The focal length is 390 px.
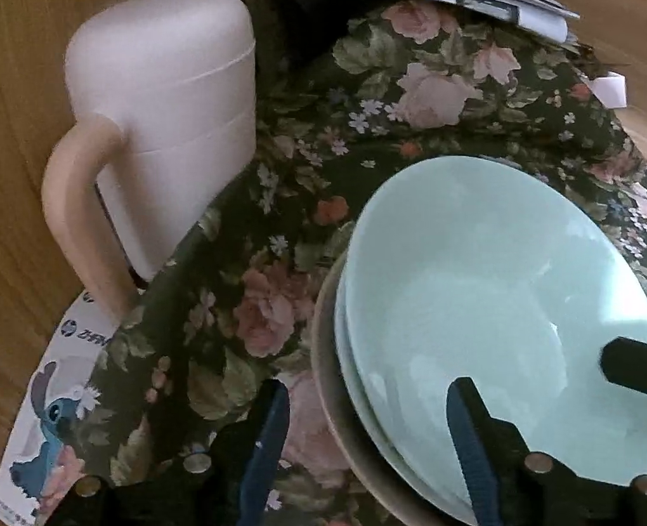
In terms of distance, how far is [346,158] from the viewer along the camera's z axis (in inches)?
11.04

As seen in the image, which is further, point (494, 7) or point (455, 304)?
point (494, 7)

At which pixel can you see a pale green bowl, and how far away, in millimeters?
(496,312), 148 millimeters

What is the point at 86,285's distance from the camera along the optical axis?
0.130 m

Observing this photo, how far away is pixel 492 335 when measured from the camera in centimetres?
14.3

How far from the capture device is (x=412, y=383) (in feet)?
0.412

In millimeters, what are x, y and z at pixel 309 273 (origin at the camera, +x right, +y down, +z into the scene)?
(-8, 6, 217)

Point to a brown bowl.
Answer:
(370, 471)

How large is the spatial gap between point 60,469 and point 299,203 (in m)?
0.197

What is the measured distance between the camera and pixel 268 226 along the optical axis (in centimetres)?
20.9

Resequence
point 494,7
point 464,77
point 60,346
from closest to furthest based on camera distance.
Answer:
point 60,346, point 494,7, point 464,77

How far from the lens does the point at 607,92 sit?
26.9cm

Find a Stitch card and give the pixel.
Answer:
(46,414)

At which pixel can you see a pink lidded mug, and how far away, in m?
(160,128), 0.127 m

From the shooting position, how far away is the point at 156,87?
0.116 meters

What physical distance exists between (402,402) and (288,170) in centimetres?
16.6

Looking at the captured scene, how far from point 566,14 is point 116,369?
0.323 meters

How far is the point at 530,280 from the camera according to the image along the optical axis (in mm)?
152

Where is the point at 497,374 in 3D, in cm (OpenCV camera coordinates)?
(6.7, 4.3, 13.6)

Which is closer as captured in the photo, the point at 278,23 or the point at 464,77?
the point at 464,77

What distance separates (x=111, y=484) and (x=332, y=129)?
0.256m
